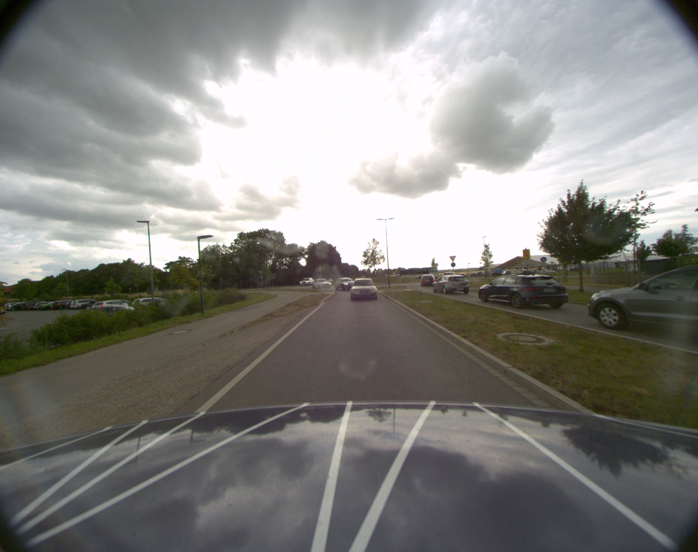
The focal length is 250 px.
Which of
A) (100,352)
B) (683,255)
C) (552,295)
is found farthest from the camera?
(683,255)

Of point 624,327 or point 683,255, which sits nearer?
point 624,327

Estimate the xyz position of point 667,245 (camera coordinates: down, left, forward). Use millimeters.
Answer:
(-5131, -49225, 38092)

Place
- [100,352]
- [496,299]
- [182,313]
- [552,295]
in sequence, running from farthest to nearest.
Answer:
[182,313] → [496,299] → [552,295] → [100,352]

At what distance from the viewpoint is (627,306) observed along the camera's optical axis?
576 cm

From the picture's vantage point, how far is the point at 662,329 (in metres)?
5.15

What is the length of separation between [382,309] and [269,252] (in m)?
67.1

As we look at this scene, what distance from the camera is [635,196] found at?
1928 cm

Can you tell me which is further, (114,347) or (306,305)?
(306,305)

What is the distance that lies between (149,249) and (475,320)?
24.9 metres

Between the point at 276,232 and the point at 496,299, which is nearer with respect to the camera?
the point at 496,299

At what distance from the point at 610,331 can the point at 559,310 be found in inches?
170

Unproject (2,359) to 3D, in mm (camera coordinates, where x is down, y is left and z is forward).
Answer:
(2908, 12543, 8827)

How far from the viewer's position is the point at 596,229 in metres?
14.4

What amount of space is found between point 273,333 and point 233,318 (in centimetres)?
516

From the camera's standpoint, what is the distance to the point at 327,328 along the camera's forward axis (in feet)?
26.2

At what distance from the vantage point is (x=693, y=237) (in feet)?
103

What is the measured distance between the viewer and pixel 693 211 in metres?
20.3

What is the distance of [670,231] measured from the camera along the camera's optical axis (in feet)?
125

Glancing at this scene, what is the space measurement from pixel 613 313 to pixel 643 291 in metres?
0.94

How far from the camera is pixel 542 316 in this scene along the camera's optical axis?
891 centimetres

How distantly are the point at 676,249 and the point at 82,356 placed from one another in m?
57.5

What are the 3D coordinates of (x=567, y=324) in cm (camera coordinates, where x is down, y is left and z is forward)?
(140, -674, 760)
